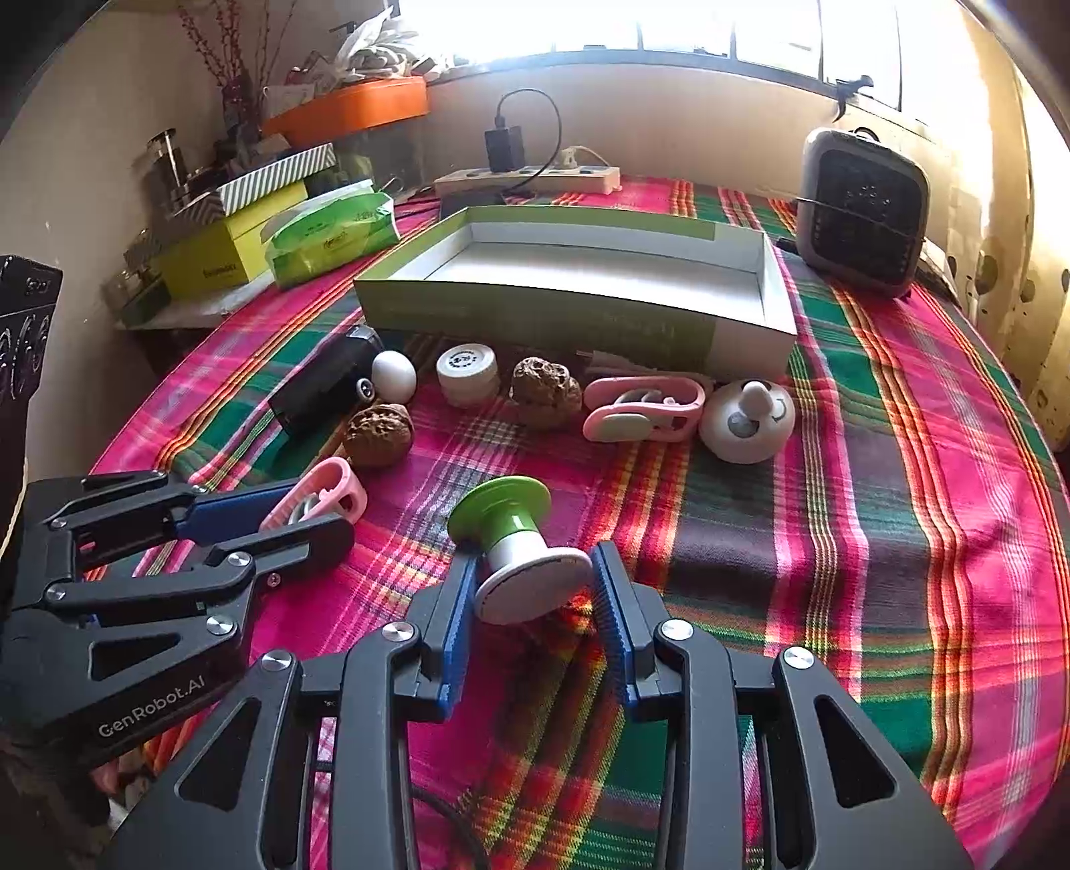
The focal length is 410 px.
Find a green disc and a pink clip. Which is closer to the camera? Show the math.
Green disc: pixel (503, 506), depth ≈ 11.7 cm
Pink clip: pixel (670, 403), depth ≈ 15.3 cm
Compare the depths: 11.7 < 15.3
Answer: green disc
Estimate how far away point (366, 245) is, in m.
0.34
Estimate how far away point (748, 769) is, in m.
0.08
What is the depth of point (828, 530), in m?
0.12
